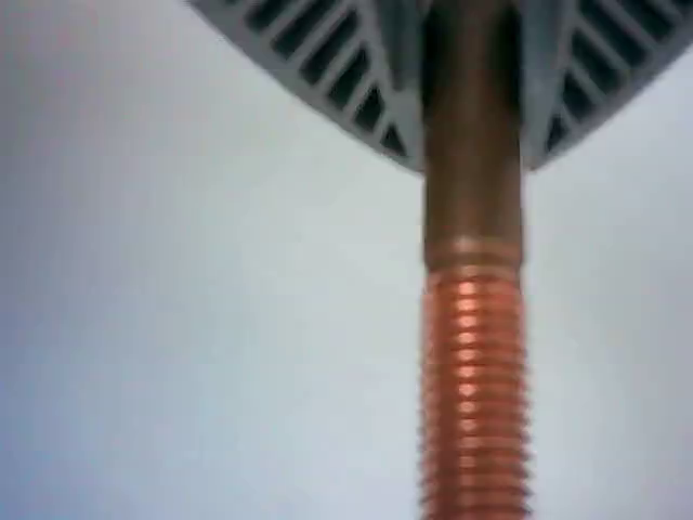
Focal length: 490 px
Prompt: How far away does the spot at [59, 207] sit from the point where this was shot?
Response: That's 11 inches.

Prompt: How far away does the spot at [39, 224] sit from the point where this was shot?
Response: That's 11 inches.

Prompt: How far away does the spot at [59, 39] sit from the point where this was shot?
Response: That's 9 inches.

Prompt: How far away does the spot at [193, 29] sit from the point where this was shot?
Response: That's 9 inches.

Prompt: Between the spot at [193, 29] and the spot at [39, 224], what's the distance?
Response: My estimate is 6 inches.

